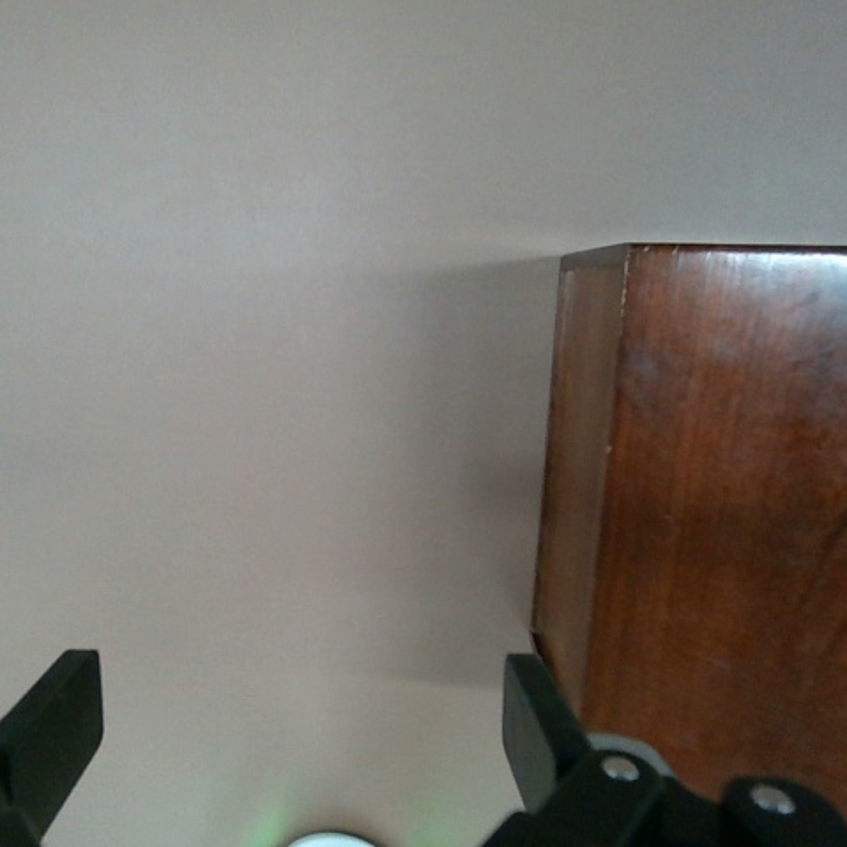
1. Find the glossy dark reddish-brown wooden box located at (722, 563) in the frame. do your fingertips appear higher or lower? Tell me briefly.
The fingertips are lower in the frame.
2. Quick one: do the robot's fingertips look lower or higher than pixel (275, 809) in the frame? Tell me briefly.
In the frame, the robot's fingertips appear higher than pixel (275, 809).
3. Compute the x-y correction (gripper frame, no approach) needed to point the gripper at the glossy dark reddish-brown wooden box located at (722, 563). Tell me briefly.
It's 22.7 cm to the right and 3.4 cm down.
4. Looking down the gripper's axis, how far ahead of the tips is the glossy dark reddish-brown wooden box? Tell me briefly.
Around 22.7 cm forward.
